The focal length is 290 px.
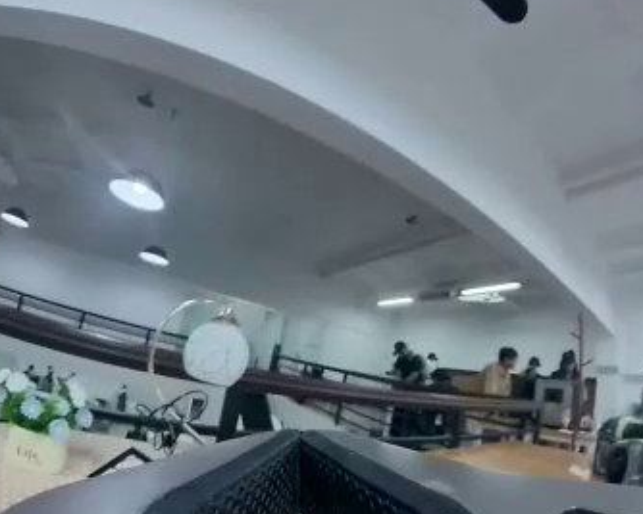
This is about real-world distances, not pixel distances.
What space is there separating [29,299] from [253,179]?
452.7cm

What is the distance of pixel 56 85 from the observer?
2.051m

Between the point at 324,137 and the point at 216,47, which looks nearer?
the point at 216,47

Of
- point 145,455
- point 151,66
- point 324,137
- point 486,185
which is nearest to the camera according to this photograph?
point 145,455

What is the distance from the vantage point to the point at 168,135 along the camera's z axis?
286.0 centimetres

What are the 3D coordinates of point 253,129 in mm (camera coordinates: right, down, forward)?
(-659, -1282, 2769)

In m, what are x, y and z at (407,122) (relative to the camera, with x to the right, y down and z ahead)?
(0.489, -0.764, 1.583)

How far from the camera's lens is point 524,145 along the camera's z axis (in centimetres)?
259.9

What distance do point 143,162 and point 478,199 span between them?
3.706 m

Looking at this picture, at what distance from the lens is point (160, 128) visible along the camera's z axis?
274.7cm

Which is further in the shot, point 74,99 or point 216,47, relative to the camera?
point 74,99

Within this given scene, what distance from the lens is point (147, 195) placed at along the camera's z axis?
225.9cm

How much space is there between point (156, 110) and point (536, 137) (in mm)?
3970

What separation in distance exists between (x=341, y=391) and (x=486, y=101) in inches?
105.78

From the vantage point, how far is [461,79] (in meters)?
2.169

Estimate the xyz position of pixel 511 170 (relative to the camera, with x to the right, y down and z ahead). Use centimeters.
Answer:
(159.8, -74.9, 225.0)

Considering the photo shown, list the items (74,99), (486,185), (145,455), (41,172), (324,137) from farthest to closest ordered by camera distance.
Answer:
(41,172)
(74,99)
(486,185)
(324,137)
(145,455)

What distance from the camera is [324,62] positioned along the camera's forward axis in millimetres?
1376

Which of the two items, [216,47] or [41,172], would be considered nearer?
[216,47]

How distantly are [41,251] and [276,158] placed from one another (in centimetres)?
465.8

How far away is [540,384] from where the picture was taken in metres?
2.348

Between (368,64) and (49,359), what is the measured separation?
5114mm

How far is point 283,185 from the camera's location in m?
3.595
